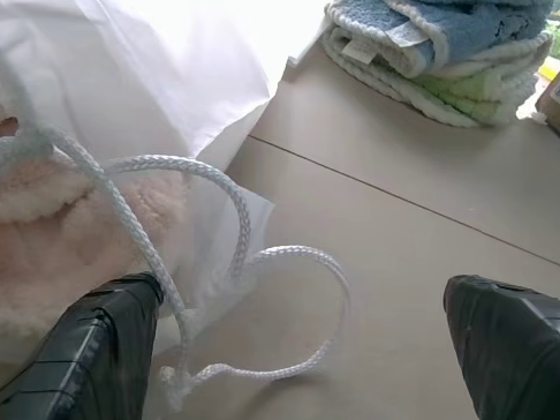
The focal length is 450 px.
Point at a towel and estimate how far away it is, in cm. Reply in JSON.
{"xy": [428, 19], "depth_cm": 28.3}
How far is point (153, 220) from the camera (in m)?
0.115
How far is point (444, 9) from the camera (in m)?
0.289
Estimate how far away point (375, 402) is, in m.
0.141
